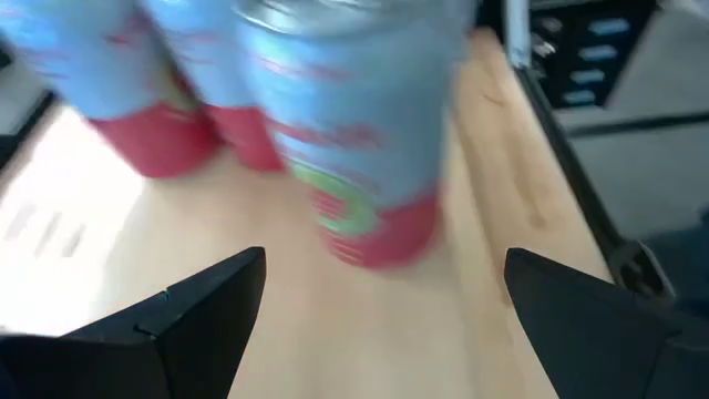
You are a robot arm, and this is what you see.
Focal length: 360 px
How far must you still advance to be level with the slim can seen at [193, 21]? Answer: 0.062 m.
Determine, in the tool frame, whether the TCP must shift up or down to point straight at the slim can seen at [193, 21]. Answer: You'd move up.
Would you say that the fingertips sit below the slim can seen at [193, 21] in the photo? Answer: Yes.
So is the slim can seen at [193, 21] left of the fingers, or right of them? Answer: Left, as far as I can tell.
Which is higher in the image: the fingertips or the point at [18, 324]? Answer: The fingertips are higher in the image.
